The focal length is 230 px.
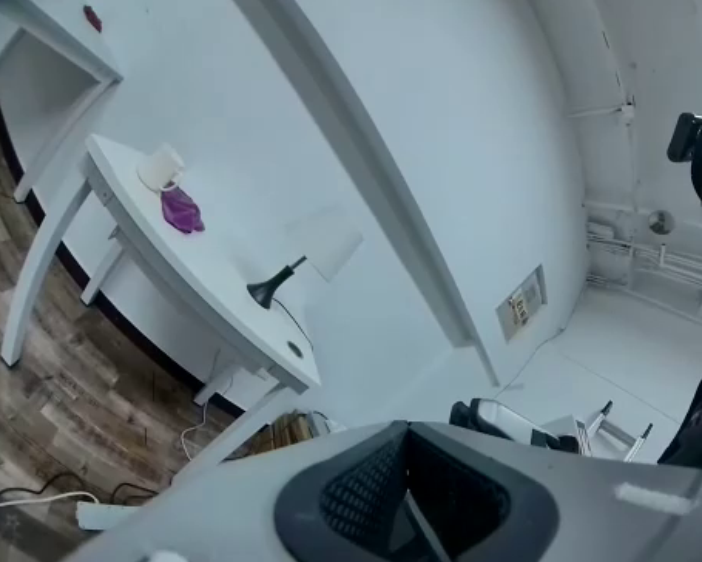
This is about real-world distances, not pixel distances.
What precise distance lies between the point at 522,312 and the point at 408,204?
4.106 feet

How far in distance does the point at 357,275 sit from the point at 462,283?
58.1 centimetres

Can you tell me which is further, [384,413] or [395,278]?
[384,413]

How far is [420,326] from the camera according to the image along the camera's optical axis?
1352 mm

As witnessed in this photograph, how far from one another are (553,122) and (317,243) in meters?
1.815

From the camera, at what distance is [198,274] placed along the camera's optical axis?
47.0cm

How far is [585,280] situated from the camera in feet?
5.549

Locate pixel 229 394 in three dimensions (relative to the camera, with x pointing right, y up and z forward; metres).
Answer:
(-0.669, -0.576, 1.130)

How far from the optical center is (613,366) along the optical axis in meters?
1.114

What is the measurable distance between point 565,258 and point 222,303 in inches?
90.86

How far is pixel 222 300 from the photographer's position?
1.619 ft

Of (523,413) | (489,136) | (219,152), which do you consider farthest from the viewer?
(523,413)

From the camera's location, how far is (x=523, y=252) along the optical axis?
129.3cm

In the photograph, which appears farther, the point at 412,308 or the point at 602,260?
the point at 602,260

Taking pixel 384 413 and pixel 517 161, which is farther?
pixel 384 413

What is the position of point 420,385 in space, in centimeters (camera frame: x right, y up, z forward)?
(46.8, -72.9, 147.5)

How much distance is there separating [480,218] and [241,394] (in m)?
1.598

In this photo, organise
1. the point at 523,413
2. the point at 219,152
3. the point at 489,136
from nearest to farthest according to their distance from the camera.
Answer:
the point at 219,152 < the point at 489,136 < the point at 523,413

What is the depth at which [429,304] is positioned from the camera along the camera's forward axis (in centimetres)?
132.4

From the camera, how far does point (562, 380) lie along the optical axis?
4.416 ft

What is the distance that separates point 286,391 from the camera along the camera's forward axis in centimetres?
60.0

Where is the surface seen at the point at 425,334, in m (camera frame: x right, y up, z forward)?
(0.458, -0.332, 1.381)

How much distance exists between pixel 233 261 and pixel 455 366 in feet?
5.038
